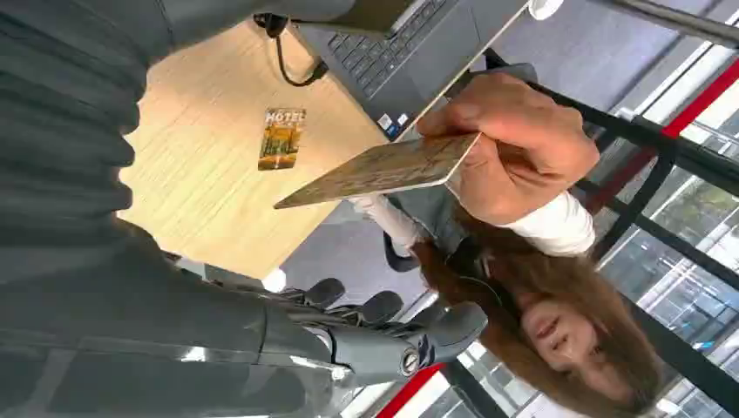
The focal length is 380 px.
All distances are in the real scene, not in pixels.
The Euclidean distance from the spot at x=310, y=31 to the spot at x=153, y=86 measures 16.4 centimeters.
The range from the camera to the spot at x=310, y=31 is 39.5 centimeters.
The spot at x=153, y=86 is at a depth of 34.6 centimeters.
